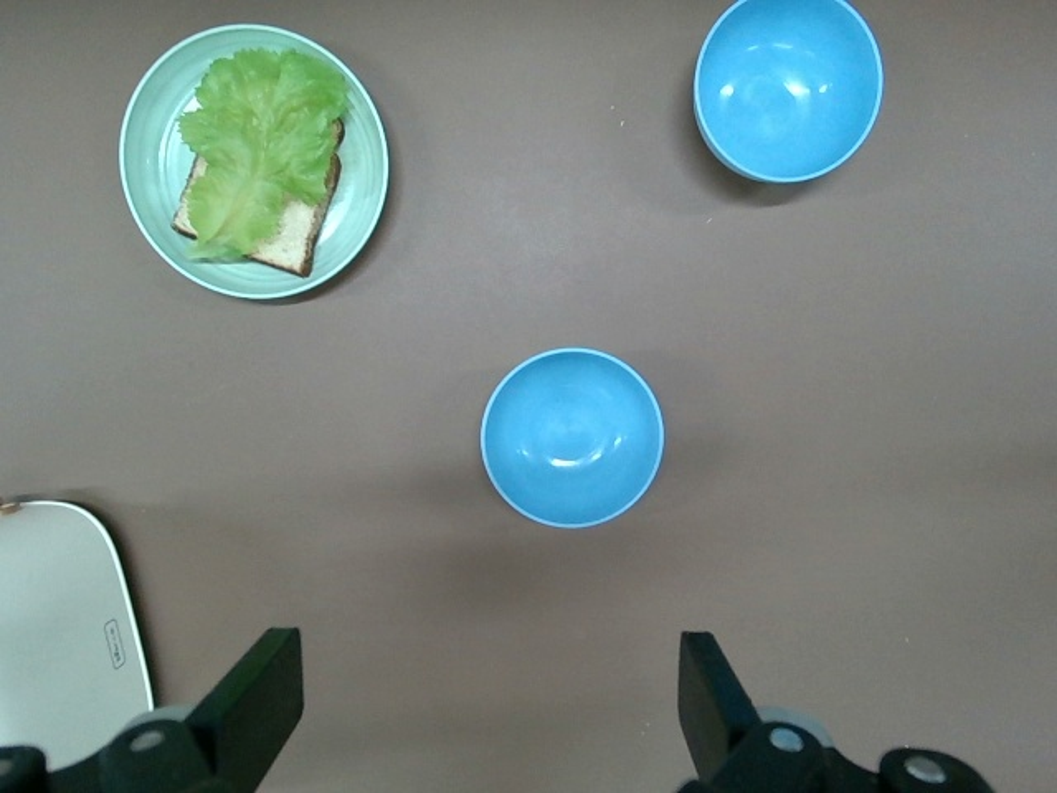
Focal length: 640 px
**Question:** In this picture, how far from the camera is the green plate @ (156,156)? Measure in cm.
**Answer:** approx. 48.6 cm

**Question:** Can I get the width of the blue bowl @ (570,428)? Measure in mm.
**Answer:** approx. 136 mm

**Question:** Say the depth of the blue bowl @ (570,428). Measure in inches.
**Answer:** approx. 20.2 in

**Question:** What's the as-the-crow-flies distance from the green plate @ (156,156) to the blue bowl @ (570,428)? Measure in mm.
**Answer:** approx. 383 mm

